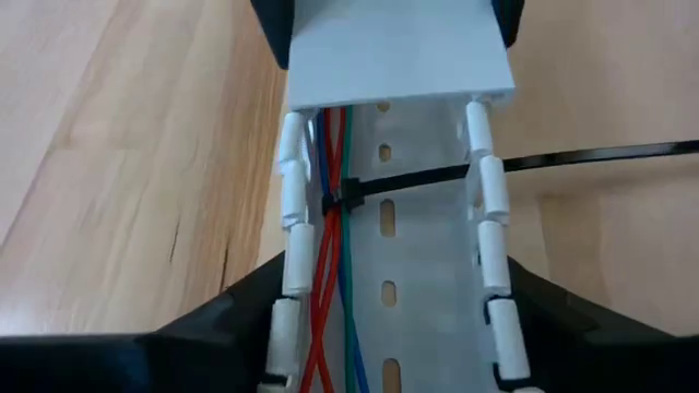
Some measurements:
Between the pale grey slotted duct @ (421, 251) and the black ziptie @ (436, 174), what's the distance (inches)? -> I'd say 1.0 in.
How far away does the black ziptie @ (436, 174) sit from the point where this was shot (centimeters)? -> Its depth is about 11.9 cm.
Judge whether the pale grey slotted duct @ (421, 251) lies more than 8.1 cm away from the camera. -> Yes.
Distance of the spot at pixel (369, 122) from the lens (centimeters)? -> It's roughly 13.3 cm from the lens.
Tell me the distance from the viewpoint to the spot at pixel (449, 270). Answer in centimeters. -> Its depth is about 11.3 cm.
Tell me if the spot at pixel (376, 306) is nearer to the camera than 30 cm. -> Yes.
